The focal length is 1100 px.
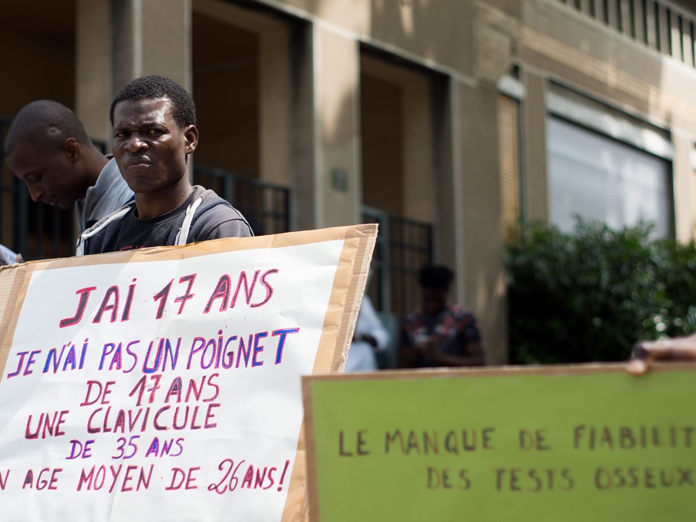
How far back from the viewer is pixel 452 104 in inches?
422

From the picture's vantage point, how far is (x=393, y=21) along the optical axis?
1004 centimetres

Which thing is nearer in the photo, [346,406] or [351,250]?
[346,406]

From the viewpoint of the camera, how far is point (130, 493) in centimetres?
265

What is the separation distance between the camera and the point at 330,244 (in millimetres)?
2799

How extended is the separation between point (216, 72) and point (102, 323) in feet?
33.4

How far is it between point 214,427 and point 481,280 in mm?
8376

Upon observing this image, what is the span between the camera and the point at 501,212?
445 inches

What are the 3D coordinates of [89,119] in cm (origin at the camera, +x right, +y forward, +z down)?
(-186, 791, -102)

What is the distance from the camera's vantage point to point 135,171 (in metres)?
3.12

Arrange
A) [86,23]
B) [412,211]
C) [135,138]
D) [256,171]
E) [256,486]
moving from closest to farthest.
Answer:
1. [256,486]
2. [135,138]
3. [86,23]
4. [412,211]
5. [256,171]

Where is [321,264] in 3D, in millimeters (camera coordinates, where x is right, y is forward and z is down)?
(-66, 2789, 9)

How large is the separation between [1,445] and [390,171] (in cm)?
1251

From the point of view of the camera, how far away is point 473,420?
2013 millimetres

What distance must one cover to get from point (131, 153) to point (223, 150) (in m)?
11.8

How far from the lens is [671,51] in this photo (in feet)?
48.3

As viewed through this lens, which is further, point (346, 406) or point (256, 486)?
point (256, 486)

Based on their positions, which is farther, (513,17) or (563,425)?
(513,17)

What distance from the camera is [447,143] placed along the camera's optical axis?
10757 millimetres

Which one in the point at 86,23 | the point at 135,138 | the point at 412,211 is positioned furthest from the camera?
the point at 412,211

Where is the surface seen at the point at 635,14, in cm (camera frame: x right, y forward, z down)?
(364, 1401, -312)

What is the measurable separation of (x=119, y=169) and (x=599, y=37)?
35.4 feet

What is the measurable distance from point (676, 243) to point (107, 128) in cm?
693
